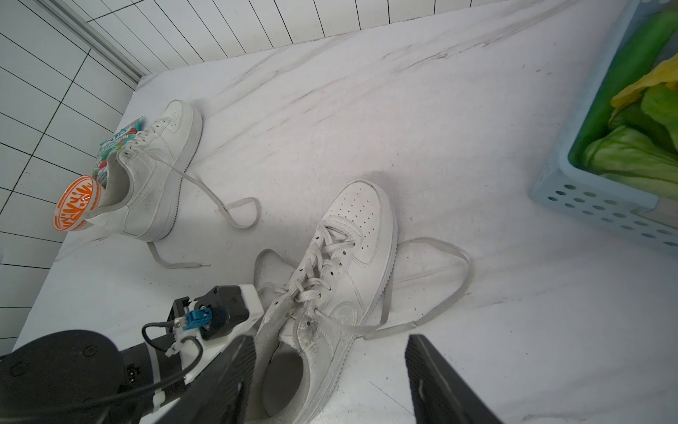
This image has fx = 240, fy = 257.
Query: What's the physical length of the shoe near (137,208), in cm? No need to be exact.
Result: It's about 27 centimetres long.
Query: Roughly how far is the orange patterned bowl near (81,198) from the pale blue perforated plastic basket near (589,200) in the actual scene, in cm? No need to be exact.
Result: Best guess: 83 centimetres.
Query: Compare the depth of the orange patterned bowl and the shoe near (137,208); which is closer to the camera?
Result: The shoe, I think.
Query: Tell me the distance from the camera to the pale blue perforated plastic basket. Measure in cm. No need to be exact.
Result: I'd say 22 centimetres.
